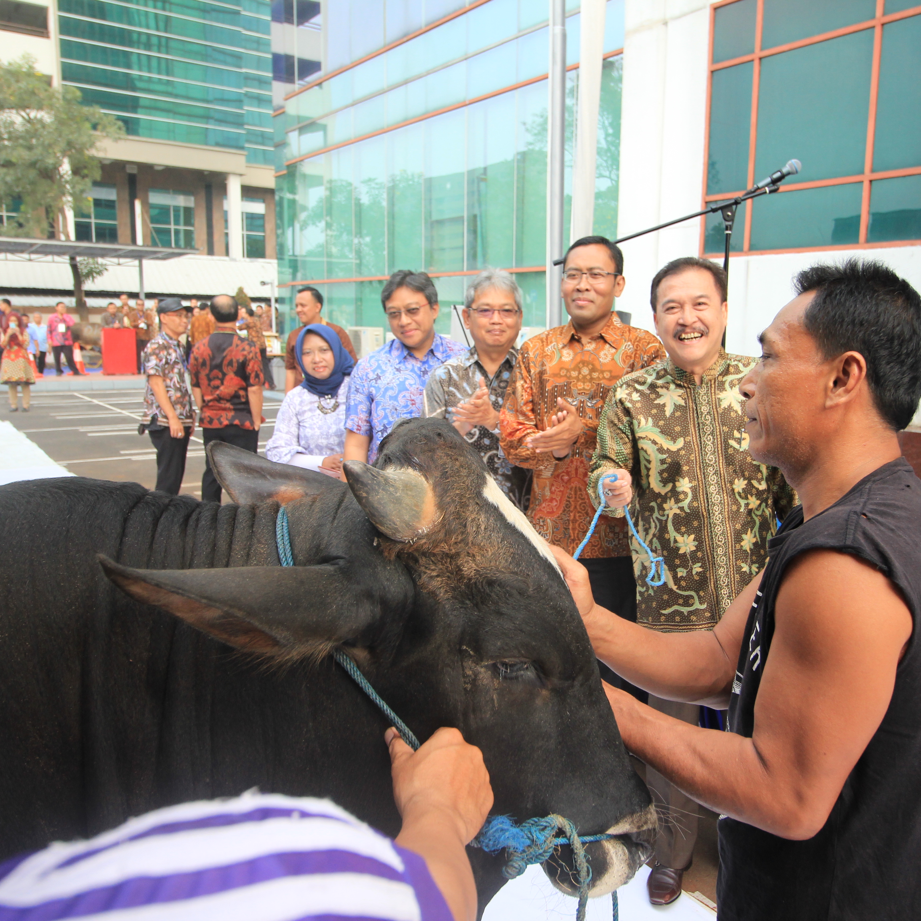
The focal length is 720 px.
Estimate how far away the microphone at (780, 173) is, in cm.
481.6
